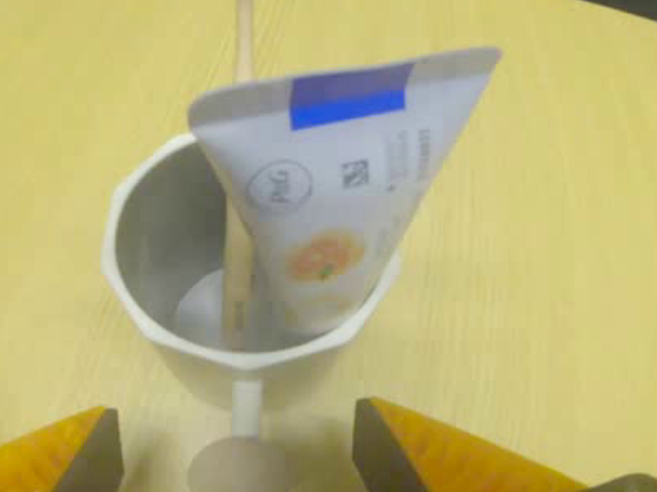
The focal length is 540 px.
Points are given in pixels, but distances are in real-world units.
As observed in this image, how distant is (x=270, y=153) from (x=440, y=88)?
26mm

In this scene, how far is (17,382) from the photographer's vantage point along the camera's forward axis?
0.19 m

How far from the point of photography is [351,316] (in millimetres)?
120

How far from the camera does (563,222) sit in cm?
26.9

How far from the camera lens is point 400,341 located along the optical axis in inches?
9.00

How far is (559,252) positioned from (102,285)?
0.23 metres

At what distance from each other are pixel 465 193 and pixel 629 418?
161 mm

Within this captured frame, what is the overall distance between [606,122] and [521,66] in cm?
7.6

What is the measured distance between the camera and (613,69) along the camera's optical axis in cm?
35.1

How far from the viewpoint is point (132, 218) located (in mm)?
141

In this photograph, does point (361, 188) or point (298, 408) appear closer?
point (361, 188)

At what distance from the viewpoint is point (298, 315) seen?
110 millimetres

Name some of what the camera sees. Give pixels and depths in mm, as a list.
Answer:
- pale wood-grain desktop (596, 288): 250 mm
- glossy white cup (232, 362): 114 mm

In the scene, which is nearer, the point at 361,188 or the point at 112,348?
the point at 361,188

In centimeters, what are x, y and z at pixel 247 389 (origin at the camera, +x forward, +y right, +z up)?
(12.4, -1.8, -4.0)

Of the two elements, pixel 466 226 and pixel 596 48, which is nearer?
pixel 466 226

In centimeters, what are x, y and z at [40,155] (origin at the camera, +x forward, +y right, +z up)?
(25.5, -15.8, 5.3)

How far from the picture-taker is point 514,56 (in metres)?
0.34
